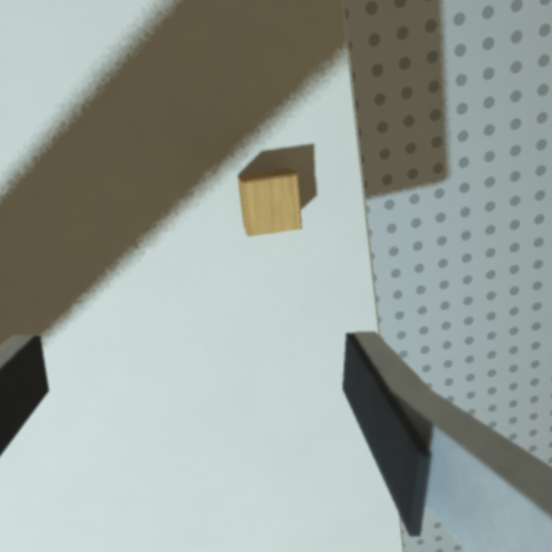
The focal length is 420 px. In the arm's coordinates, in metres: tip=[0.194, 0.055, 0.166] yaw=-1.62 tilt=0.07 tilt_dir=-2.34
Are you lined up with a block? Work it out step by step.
Block: pixel (270, 202)
Where the gripper would land: (200, 233)
Error right in the image ≈ 0.033 m
Error up in the image ≈ 0.020 m
Image right, in the arm's axes = (cos(yaw), sin(yaw)) = (cos(-1.62), sin(-1.62)) = (-0.049, -0.999)
Image up, in the arm's axes = (-sin(yaw), cos(yaw)) = (0.999, -0.049)
Move = error right × image right + error up × image up = 0.033 × (-0.049, -0.999) + 0.020 × (0.999, -0.049) = (0.018, -0.034) m
Target = tip + move = (0.194, 0.055) + (0.018, -0.034) = (0.212, 0.021) m
Length of the move = √(0.018² + (-0.034)²) = 0.038 m
Lined up (within 0.02 m)? 0.038 ≥ 0.02, so no
